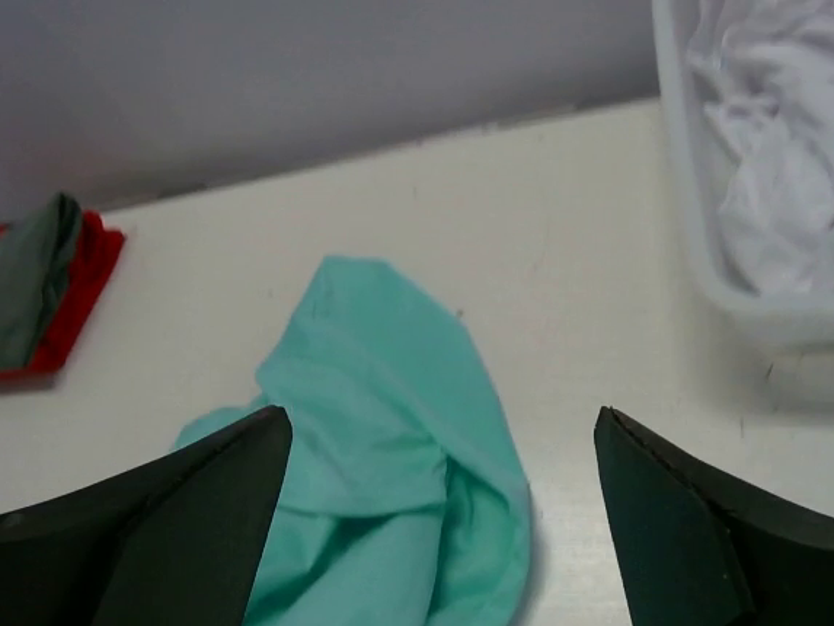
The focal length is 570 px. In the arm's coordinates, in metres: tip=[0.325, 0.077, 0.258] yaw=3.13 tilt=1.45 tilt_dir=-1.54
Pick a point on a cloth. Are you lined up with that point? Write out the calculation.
Cloth: pixel (389, 588)
Spot straight below the gripper: (582, 585)
Offset right in the picture: about -0.113 m
Offset up in the picture: about -0.001 m
Picture right, in the arm's axes = (cos(yaw), sin(yaw)) = (cos(3.13), sin(3.13)) = (-1.000, 0.012)
Picture up, in the arm's axes = (-sin(yaw), cos(yaw)) = (-0.012, -1.000)
Move = offset right * picture right + offset up * picture up = -0.113 * (-1.000, 0.012) + (-0.001) * (-0.012, -1.000) = (0.113, 0.000) m
Target = tip + move = (0.325, 0.077) + (0.113, 0.000) = (0.438, 0.077) m
Distance to move = sqrt(0.113^2 + 0.000^2) = 0.113 m
Lined up (within 0.02 m)? 0.113 >= 0.02, so no
